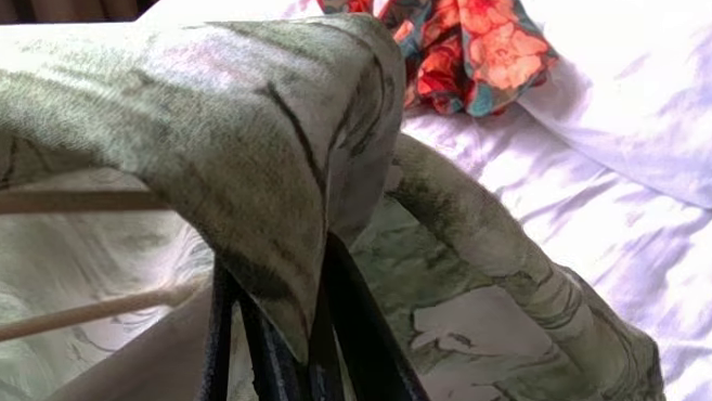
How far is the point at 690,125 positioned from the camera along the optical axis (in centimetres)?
88.4

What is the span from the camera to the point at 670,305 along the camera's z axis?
85.9cm

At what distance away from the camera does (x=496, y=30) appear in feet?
3.085

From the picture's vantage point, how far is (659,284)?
0.874 m

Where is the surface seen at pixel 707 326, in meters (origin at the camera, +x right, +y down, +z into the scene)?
(0.384, 0.144, 0.845)

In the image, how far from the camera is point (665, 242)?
908mm

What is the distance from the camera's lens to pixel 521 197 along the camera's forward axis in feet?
3.053

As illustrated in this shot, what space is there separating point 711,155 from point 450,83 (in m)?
0.309

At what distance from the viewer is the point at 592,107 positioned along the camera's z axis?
93.4cm

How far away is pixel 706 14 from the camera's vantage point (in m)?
0.852

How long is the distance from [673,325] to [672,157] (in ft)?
0.665

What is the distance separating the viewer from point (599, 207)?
933mm

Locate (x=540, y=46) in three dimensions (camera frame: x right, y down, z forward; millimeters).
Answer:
(217, -187, 929)

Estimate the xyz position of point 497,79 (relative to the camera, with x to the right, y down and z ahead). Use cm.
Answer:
(16.6, -14.6, 91.6)
